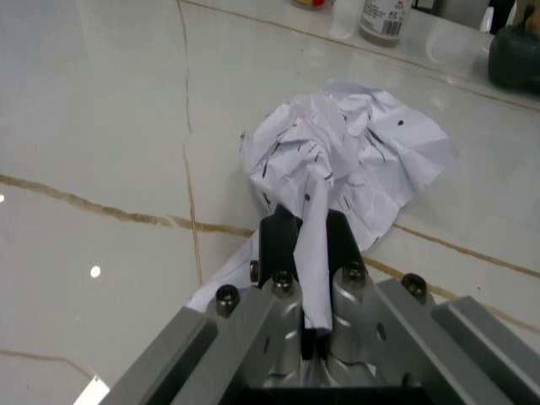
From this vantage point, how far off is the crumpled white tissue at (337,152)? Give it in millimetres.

139 millimetres

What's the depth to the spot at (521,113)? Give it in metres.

0.278 metres

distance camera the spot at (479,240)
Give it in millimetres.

166 millimetres

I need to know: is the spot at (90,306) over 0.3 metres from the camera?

no

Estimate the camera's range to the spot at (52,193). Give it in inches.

5.9 inches

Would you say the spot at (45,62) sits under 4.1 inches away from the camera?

no

